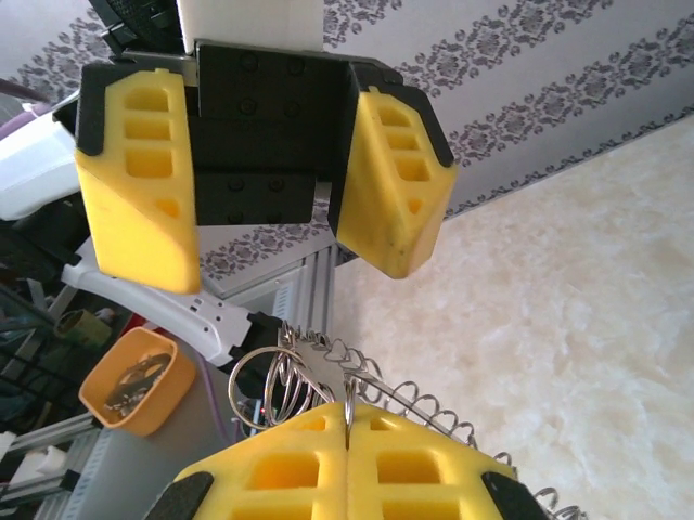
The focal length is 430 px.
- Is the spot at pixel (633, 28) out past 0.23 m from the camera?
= Yes.
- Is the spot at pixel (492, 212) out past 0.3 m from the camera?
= Yes.
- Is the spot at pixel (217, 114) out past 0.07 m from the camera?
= Yes.
